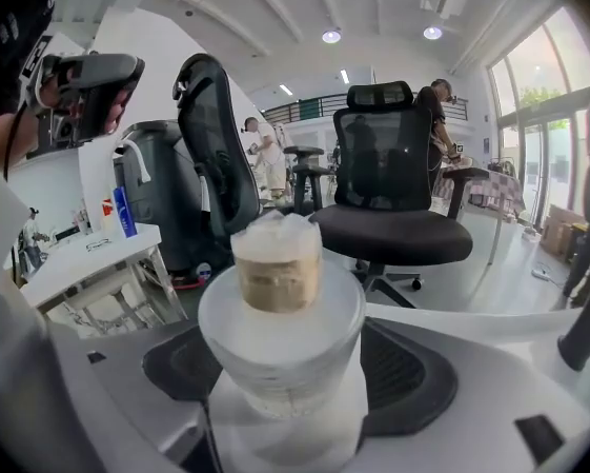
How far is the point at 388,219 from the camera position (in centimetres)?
53.6

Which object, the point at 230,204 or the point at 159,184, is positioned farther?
the point at 159,184

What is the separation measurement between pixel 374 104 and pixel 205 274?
4.666 ft

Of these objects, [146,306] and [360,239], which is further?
[146,306]

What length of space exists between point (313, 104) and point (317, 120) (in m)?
0.693

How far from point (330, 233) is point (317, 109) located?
21.652ft

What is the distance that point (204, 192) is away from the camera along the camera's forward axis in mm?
647

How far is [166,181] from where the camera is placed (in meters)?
0.730

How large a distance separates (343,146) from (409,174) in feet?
1.226

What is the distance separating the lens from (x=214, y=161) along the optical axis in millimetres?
592

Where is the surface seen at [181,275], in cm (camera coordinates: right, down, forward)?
(-71.6, 24.4, 85.5)

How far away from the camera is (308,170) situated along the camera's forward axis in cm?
55.3

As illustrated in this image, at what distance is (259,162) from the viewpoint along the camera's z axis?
198.0cm

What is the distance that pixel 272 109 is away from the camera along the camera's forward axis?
546.3 centimetres

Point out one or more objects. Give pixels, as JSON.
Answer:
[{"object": "bottle", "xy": [279, 279]}]

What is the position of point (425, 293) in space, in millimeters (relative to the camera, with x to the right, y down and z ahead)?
(752, 321, 740)

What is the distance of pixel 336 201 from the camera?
2.871 ft
